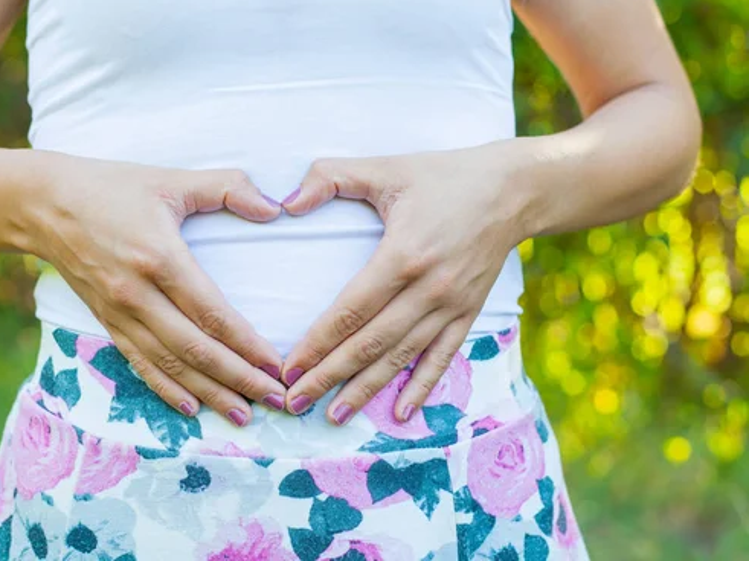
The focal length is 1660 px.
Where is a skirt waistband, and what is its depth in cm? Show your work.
Position in the image: (270, 432)
Edges: (19, 400), (540, 409)
Span in pixels = sqrt((540 - 19)**2 + (409 - 400)**2) = 521 px
Physical span ~ 34.0 cm
Depth = focal length * physical span / span in pixels = 1660 * 34.0 / 521 = 108.3 cm
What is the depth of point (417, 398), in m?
1.064
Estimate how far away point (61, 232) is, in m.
1.080
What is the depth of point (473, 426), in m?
1.091
